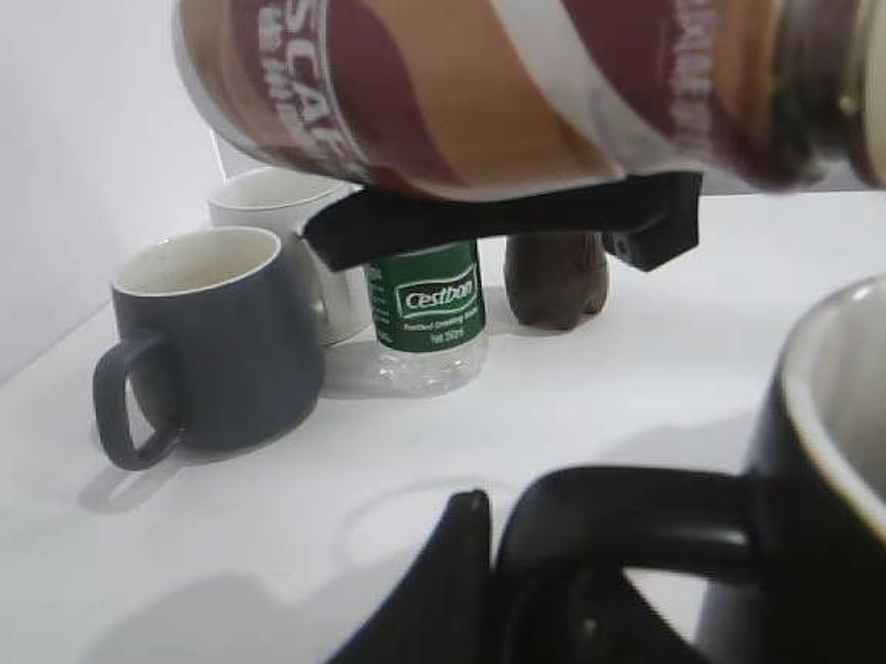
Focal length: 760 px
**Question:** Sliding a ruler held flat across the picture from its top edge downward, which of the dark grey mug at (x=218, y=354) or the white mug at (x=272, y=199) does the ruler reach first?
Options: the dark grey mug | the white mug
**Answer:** the white mug

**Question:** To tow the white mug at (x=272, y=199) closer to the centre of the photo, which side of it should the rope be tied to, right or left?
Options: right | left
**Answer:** right

